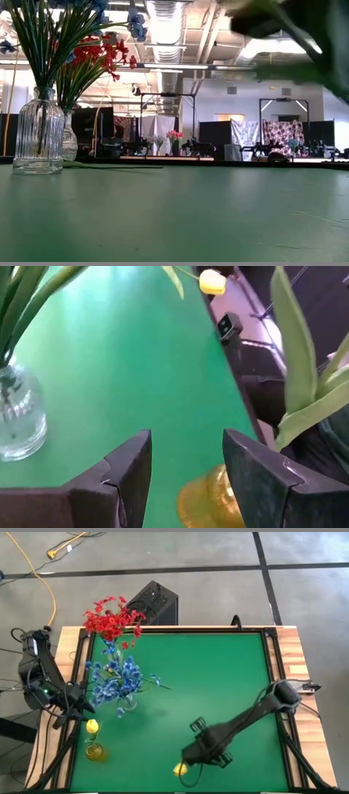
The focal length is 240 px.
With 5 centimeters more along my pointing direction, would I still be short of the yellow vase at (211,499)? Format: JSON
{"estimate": true}
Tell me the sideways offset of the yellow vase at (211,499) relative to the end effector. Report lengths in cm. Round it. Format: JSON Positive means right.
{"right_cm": 4}
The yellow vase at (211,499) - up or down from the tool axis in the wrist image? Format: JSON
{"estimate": "down"}
